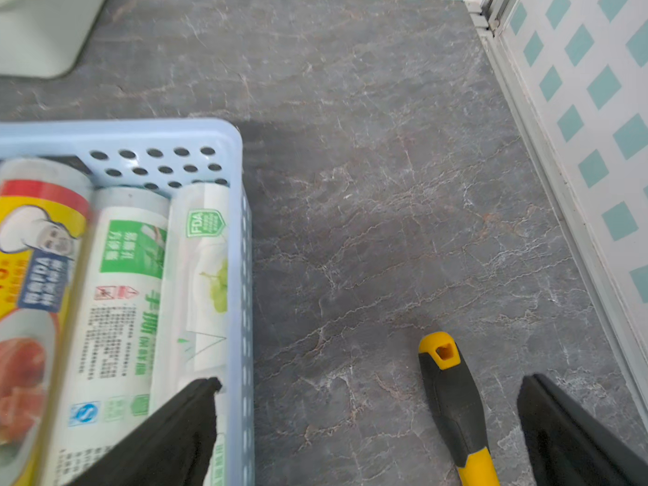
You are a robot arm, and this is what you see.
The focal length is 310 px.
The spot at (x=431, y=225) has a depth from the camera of 265 millimeters.
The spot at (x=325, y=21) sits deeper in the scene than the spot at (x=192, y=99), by 56 millimeters.
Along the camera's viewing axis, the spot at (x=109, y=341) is 183 millimeters out.
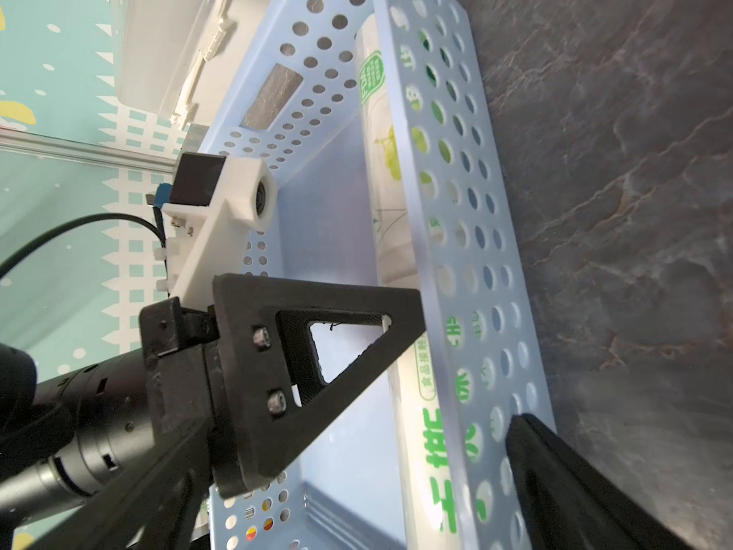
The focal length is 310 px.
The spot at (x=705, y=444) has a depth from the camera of 104 millimeters.
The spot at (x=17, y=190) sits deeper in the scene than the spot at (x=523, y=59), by 516 millimeters.
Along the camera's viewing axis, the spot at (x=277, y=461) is 97 millimeters out.
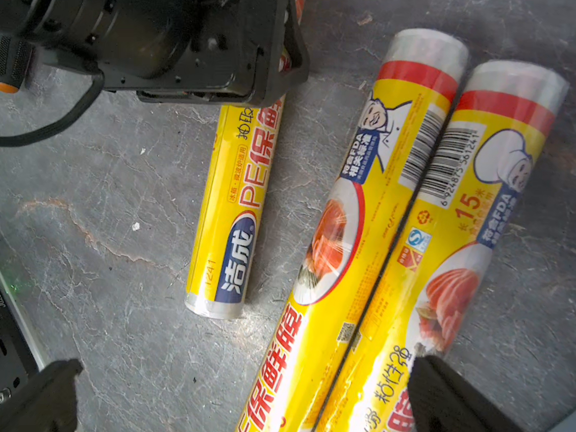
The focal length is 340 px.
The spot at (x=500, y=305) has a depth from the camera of 204 millimeters.
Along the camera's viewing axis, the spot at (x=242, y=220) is 209 millimeters out.
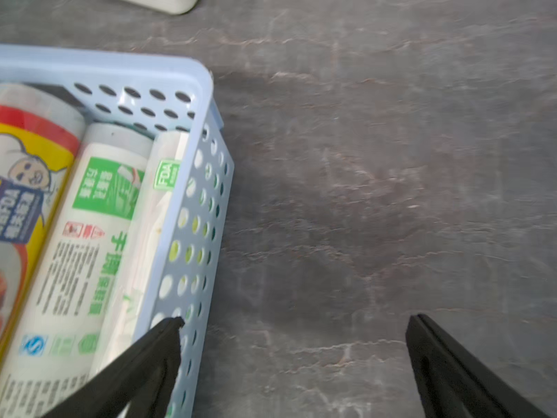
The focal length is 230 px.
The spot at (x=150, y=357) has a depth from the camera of 80 millimeters.
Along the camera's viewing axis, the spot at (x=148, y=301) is 101 millimeters out.
